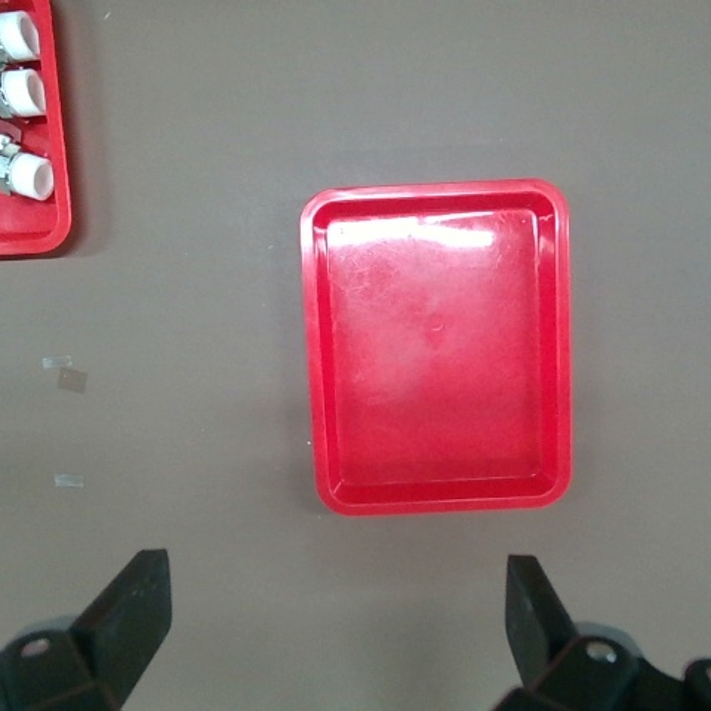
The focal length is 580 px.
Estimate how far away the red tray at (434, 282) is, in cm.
58.5
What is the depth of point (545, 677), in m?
0.101
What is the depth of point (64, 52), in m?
0.572
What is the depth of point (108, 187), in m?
0.588
